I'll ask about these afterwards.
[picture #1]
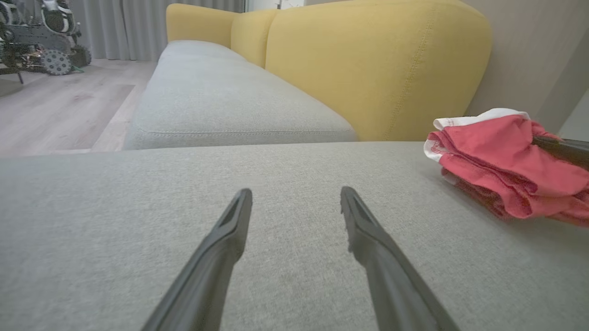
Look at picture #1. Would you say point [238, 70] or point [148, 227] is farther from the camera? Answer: point [238, 70]
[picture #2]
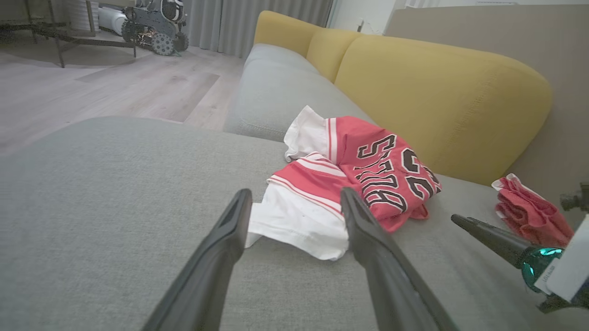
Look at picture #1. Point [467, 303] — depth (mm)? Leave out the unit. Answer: 150
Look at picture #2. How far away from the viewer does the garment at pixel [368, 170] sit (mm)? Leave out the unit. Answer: 341
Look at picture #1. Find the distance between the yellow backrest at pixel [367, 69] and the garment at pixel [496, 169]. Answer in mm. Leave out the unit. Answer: 485
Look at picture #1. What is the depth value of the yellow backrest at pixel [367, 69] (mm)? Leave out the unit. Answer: 625
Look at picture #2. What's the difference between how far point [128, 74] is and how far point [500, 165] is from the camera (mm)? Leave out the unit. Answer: 854
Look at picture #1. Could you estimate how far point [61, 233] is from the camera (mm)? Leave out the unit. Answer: 153
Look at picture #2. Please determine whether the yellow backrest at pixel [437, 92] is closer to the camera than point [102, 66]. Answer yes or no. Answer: Yes
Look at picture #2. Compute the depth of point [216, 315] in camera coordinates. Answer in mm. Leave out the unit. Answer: 63
